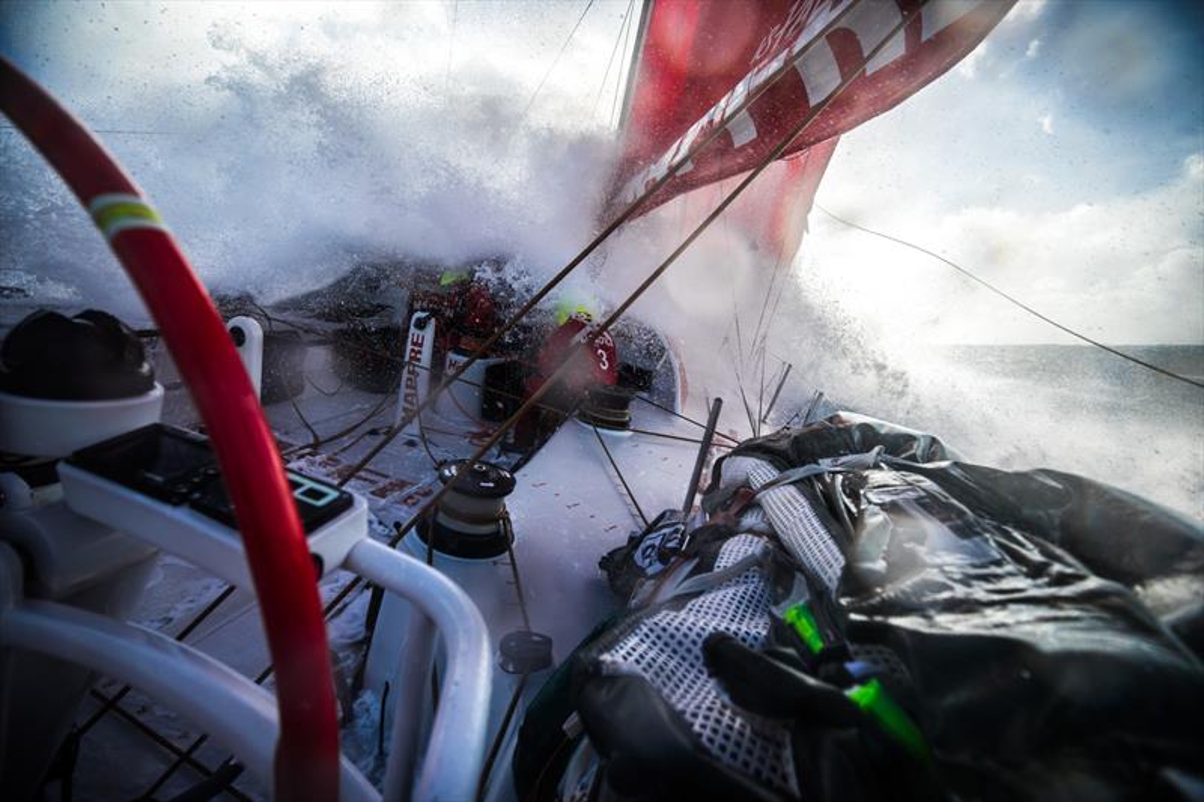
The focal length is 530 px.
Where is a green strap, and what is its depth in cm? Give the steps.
Pixel: (890, 718)
Edges: (855, 685), (930, 757)
Size in pixels = sqrt((930 - 855)^2 + (757 - 685)^2) = 104 px
True size ≈ 16.5 cm
Depth = focal length * true size / size in pixels = 530 * 16.5 / 104 = 84.1 cm
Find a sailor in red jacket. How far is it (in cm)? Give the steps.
Pixel: (583, 361)
Edges: (560, 408), (590, 304)
Size in pixels = sqrt((590 - 560)^2 + (408 - 304)^2) = 108 px
True size ≈ 81.7 cm
Depth = focal length * true size / size in pixels = 530 * 81.7 / 108 = 400.9 cm
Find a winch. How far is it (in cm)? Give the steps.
Pixel: (471, 512)
Edges: (456, 555), (486, 462)
Size in pixels = sqrt((486 - 456)^2 + (555 - 462)^2) = 98 px
True size ≈ 32.1 cm
Depth = focal length * true size / size in pixels = 530 * 32.1 / 98 = 173.6 cm
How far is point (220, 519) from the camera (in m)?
0.745
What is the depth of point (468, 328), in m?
4.877
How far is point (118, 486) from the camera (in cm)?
77.0
